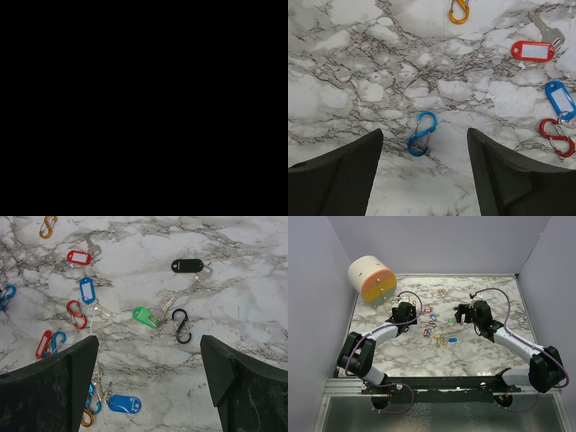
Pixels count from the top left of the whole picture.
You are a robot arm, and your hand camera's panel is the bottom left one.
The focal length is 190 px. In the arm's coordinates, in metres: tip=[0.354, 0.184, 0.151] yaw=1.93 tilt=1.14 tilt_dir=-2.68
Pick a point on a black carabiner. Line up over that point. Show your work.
Black carabiner: pixel (182, 325)
Where the gripper would land: (170, 350)
Gap right in the image ≈ 0.018 m
Gap up in the image ≈ 0.035 m
Image right, in the arm's axes = (cos(yaw), sin(yaw)) = (cos(1.93), sin(1.93)) = (-0.352, 0.936)
Image up, in the arm's axes = (-sin(yaw), cos(yaw)) = (-0.936, -0.352)
Move = gap right * image right + gap up * image up = 0.018 * (-0.352, 0.936) + 0.035 * (-0.936, -0.352) = (-0.039, 0.005) m
Target = tip + move = (0.354, 0.184) + (-0.039, 0.005) = (0.315, 0.189) m
Distance to move = sqrt((-0.039)^2 + 0.005^2) = 0.039 m
Lined up to begin with (within 0.02 m)? 0.039 >= 0.02, so no
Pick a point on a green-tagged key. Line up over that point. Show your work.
Green-tagged key: pixel (145, 316)
Where the gripper would land: (170, 350)
Gap right in the image ≈ -0.034 m
Gap up in the image ≈ 0.051 m
Image right, in the arm's axes = (cos(yaw), sin(yaw)) = (cos(1.93), sin(1.93)) = (-0.352, 0.936)
Image up, in the arm's axes = (-sin(yaw), cos(yaw)) = (-0.936, -0.352)
Move = gap right * image right + gap up * image up = -0.034 * (-0.352, 0.936) + 0.051 * (-0.936, -0.352) = (-0.036, -0.050) m
Target = tip + move = (0.354, 0.184) + (-0.036, -0.050) = (0.318, 0.134) m
Distance to move = sqrt((-0.036)^2 + (-0.050)^2) = 0.062 m
Lined up to begin with (within 0.02 m)? 0.062 >= 0.02, so no
